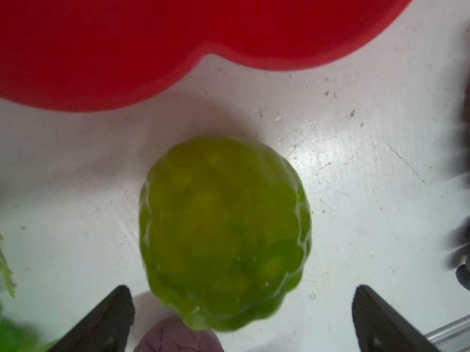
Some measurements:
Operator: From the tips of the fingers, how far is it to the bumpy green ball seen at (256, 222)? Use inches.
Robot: 1.2 in
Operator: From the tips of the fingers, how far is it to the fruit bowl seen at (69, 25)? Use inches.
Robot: 4.2 in
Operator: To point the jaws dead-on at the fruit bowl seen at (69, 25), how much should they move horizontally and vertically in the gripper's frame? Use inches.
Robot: 2.1 in to the left; 3.5 in up
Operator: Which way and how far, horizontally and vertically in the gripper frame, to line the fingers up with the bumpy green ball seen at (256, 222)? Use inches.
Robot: 0.2 in to the right; 1.2 in up
